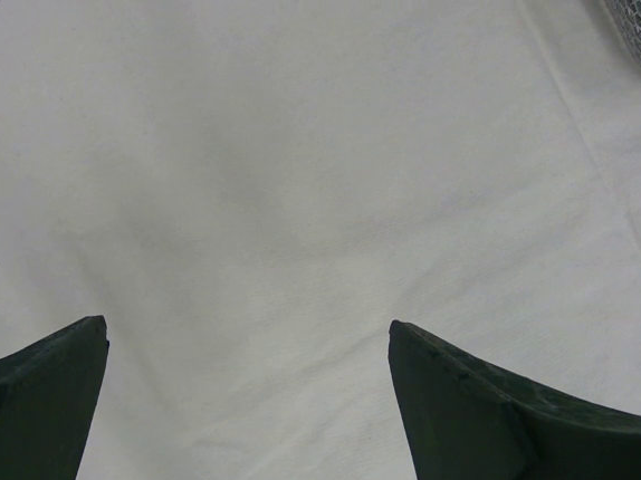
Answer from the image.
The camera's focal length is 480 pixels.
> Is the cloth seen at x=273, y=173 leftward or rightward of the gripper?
Right, as far as I can tell.
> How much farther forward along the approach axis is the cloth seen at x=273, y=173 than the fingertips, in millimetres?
151 mm along the approach axis.
